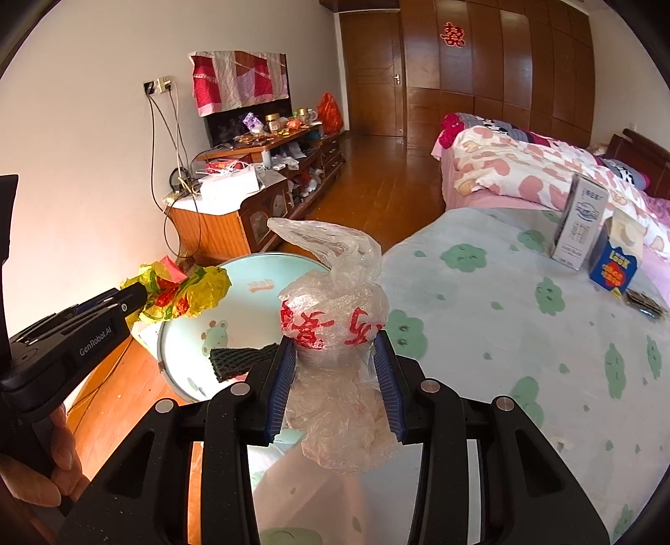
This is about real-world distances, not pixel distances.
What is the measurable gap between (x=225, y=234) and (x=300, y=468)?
1.096 m

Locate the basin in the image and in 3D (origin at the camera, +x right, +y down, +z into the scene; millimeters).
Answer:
[251, 285], at (-115, 15, 360)

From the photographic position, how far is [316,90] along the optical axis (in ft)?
8.127

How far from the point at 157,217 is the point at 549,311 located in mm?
1430

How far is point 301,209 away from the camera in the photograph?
1509 millimetres

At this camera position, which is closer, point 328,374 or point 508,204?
point 328,374

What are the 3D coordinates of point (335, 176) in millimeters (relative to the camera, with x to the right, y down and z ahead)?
(32, -828, 2074)

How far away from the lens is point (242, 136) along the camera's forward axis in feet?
4.051

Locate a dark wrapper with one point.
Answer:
(645, 303)

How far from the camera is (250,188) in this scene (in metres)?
0.976

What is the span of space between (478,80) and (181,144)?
10.322ft

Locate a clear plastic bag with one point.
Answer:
[335, 310]

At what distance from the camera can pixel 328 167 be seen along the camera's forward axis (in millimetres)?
1903

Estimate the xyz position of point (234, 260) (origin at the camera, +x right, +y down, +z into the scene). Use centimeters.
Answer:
(-13.0, -1.9, 33.1)

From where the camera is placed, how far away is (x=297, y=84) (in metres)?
2.062

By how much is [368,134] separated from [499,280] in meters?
3.946

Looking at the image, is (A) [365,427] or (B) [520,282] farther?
(B) [520,282]

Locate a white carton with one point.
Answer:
(579, 221)

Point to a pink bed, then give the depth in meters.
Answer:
(523,176), 0.662 meters

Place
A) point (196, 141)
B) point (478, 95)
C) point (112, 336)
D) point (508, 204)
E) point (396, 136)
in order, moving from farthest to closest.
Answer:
point (396, 136) > point (478, 95) > point (196, 141) > point (508, 204) > point (112, 336)

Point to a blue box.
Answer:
(616,263)

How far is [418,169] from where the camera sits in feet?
7.493

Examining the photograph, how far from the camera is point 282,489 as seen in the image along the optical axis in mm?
169
